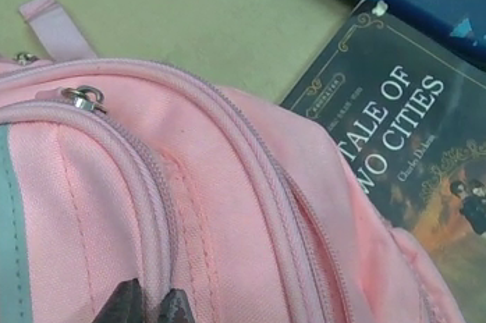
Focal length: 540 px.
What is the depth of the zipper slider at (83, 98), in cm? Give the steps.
Real span: about 1.4 cm
Endpoints: (62, 95), (104, 101)
Apparent span = sqrt((104 - 62)^2 + (101 - 95)^2) = 42 px
Distance = focal length * real span / apparent span = 540 * 1.4 / 42 = 18.0 cm
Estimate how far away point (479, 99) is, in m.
0.344
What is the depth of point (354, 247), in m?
0.209
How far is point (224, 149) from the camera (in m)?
0.169
